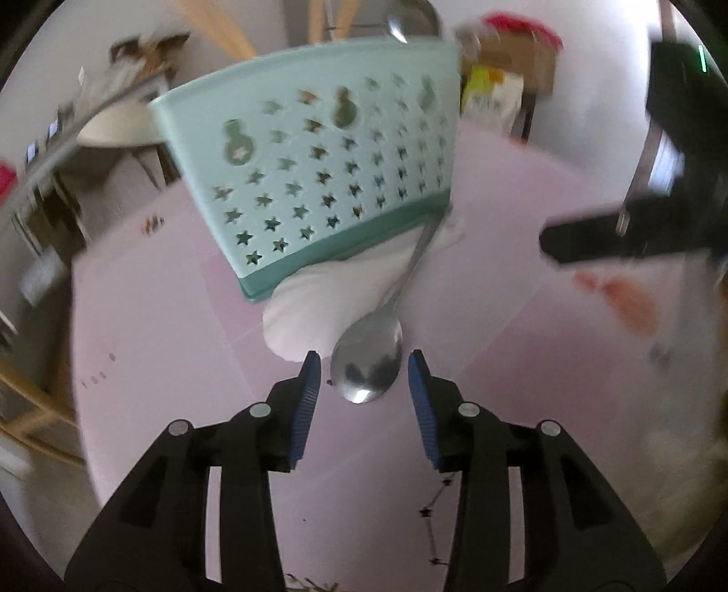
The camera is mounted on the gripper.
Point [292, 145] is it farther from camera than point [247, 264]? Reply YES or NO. NO
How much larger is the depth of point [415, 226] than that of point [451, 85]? around 69 mm
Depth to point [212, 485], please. around 106 mm
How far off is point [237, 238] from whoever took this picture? around 150 mm
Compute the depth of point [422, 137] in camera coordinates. around 169 mm
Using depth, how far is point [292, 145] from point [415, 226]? around 118 mm
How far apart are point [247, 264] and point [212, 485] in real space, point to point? around 135 mm
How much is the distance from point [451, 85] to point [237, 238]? around 172 mm
